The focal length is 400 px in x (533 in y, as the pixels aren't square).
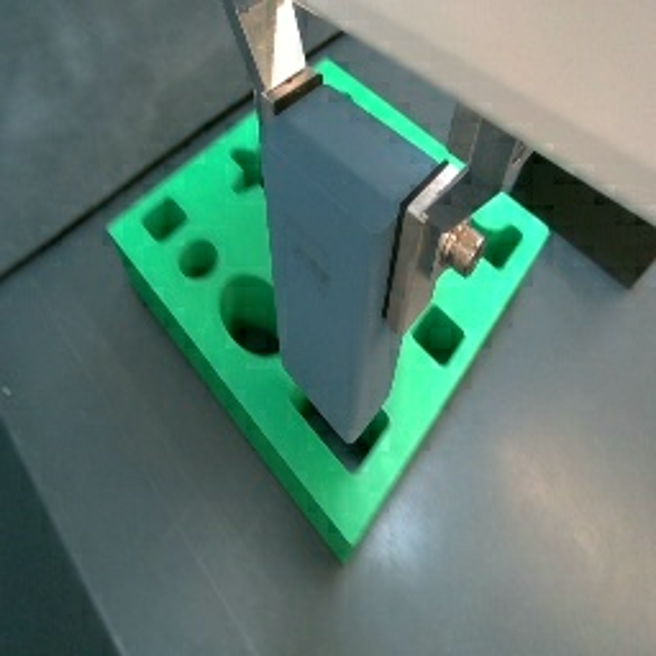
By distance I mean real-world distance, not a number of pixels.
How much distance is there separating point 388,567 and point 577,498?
0.136 meters

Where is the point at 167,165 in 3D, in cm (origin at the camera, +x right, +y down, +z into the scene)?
(-14.6, -11.9, 38.3)

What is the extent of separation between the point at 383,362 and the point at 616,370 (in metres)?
0.255

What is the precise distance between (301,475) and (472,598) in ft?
0.403

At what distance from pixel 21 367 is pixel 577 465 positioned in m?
0.404

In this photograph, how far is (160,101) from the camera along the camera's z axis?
0.374m

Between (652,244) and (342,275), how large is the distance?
12.69 inches

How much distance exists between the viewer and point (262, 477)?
0.267 meters

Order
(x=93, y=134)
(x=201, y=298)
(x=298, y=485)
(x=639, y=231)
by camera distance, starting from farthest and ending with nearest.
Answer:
(x=93, y=134) → (x=639, y=231) → (x=201, y=298) → (x=298, y=485)

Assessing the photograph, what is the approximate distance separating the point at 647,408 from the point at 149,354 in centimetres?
37.5

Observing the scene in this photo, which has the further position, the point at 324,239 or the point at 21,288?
the point at 21,288

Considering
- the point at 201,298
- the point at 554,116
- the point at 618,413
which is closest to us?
the point at 554,116

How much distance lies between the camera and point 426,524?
25.9cm

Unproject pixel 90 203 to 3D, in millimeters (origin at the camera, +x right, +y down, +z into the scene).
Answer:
(-202, -84, 350)

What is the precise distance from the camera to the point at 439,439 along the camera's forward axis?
0.283m

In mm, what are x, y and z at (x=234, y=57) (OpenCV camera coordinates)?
(-88, -210, 409)

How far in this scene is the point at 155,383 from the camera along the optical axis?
0.292 metres

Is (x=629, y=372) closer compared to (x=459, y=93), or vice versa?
(x=459, y=93)

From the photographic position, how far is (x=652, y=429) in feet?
0.958

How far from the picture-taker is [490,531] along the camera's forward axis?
0.258 metres

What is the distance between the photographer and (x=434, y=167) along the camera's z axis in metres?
0.116

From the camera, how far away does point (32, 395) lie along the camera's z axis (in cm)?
28.5

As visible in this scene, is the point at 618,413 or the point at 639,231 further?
the point at 639,231
